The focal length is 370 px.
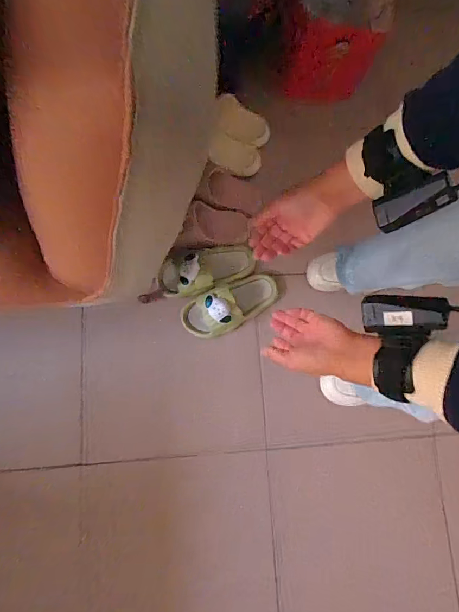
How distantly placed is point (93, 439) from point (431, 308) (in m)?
0.781

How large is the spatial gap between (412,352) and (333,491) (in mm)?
608

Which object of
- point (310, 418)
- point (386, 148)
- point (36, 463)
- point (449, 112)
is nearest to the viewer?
point (449, 112)

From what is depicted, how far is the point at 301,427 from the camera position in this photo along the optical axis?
0.893 meters

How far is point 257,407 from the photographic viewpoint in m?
0.945

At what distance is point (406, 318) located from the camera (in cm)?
32.8

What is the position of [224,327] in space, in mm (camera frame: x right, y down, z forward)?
(-12, 50, 862)

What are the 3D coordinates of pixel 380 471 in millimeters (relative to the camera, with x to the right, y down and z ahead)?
(333, 366, 817)

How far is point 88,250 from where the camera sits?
1.584 ft

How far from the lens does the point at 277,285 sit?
0.898 m

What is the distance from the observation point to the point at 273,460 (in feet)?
2.806

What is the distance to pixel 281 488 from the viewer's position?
83.1 centimetres

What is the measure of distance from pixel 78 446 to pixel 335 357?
2.258 ft

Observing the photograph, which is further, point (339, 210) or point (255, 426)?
point (255, 426)

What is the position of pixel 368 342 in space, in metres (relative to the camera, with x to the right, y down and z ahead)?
(0.139, 0.036, 0.369)

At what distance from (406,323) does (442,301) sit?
0.036 m

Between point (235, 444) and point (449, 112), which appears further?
point (235, 444)

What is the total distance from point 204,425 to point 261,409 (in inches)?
5.87

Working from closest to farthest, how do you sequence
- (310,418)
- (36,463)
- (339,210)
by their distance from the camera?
(339,210) < (36,463) < (310,418)

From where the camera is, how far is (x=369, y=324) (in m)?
0.347

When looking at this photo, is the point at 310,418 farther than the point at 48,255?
Yes

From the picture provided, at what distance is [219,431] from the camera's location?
0.904m

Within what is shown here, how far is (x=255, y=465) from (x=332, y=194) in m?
0.661
